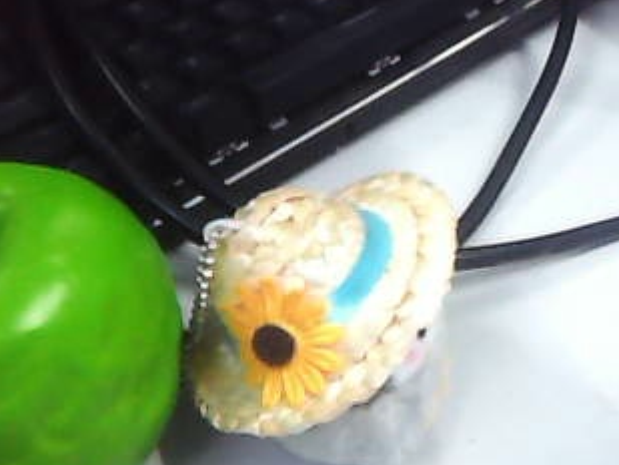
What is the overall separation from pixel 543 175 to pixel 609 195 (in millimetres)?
24

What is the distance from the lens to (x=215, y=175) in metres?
0.27

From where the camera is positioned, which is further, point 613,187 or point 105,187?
point 613,187

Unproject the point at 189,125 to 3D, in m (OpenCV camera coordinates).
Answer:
(-0.037, -0.033, 0.292)

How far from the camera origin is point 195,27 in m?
0.33

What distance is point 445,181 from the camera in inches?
12.39

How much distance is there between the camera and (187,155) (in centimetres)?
27.4

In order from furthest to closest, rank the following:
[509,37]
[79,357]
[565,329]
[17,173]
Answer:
[509,37] → [565,329] → [17,173] → [79,357]

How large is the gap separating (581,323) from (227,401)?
0.11 metres

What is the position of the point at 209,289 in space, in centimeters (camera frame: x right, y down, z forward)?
(-2.2, 1.3, 20.7)

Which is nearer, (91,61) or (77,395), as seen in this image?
(77,395)

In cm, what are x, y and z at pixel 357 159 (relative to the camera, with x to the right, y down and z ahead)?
(1.7, -2.6, 32.6)

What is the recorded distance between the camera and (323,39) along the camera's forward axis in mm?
320

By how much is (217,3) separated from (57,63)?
6.7 cm

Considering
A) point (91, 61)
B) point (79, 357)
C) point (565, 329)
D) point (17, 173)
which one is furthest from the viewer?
point (91, 61)

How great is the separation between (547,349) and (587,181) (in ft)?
0.27

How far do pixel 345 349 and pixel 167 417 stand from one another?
0.05 m

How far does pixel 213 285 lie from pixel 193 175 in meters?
0.07

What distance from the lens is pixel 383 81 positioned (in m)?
0.33

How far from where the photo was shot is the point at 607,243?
0.941 feet

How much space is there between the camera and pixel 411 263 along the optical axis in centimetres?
20.2

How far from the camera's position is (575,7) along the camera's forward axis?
0.34 meters
